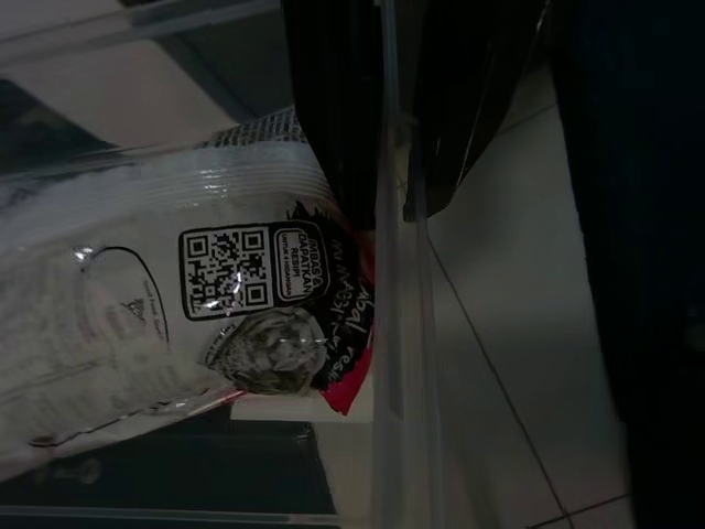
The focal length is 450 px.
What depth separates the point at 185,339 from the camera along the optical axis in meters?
0.10

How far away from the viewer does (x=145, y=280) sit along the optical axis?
99mm

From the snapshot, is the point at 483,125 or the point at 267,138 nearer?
the point at 483,125

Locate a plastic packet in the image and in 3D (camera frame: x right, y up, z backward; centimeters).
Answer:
(165, 320), at (-4.2, -1.4, -10.0)

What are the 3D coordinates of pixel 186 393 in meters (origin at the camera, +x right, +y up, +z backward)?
(-0.040, -0.032, -0.107)

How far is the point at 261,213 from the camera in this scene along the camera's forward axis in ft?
0.29

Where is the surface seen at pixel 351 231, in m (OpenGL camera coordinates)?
(0.000, 0.006, -0.094)

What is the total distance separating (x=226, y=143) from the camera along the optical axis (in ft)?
0.35

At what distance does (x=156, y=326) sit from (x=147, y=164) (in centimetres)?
3.9

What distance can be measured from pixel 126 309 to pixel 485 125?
0.08 metres

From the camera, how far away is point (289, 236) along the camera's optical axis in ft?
0.29

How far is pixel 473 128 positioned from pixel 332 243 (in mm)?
34

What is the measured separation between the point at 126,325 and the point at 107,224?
0.02 meters

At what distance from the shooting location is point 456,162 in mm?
80

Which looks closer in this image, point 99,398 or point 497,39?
point 497,39

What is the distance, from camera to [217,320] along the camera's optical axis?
0.320 ft

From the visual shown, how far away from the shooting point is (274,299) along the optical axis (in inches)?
3.60

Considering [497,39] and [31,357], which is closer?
[497,39]
